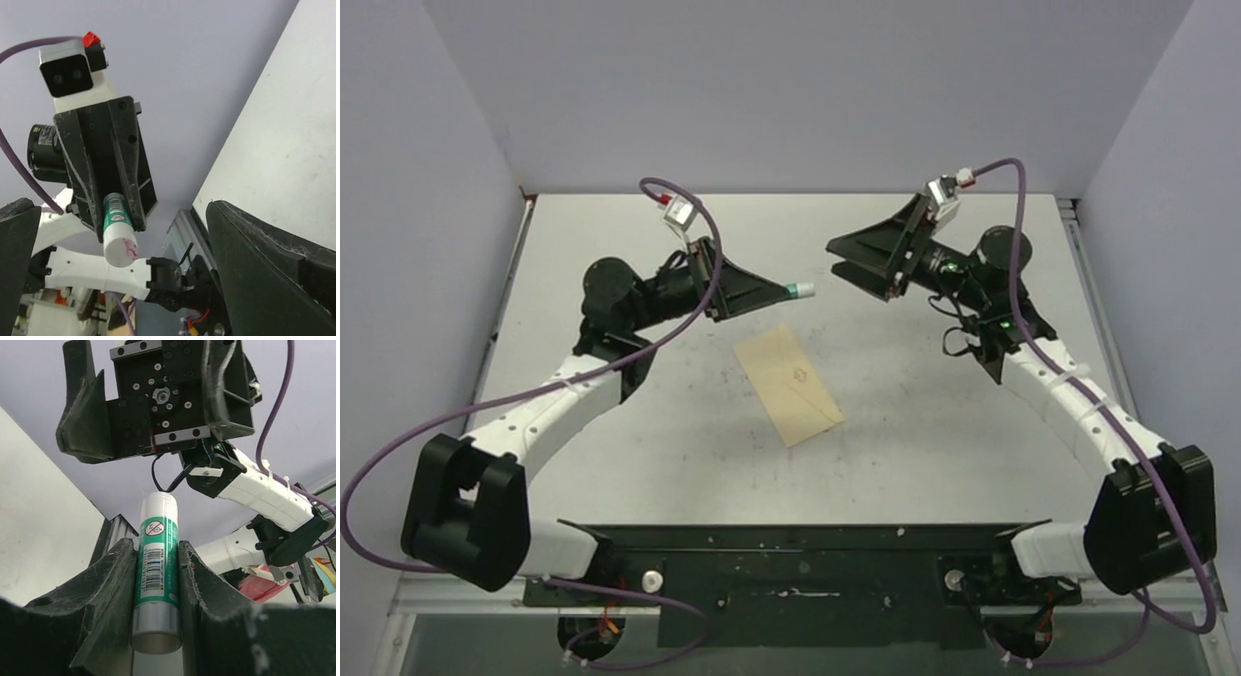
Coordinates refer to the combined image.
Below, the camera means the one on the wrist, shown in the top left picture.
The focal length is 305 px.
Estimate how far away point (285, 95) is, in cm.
61.3
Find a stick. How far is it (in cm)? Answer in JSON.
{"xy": [117, 234], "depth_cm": 17.7}
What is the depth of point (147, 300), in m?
0.580
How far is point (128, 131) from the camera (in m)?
0.257
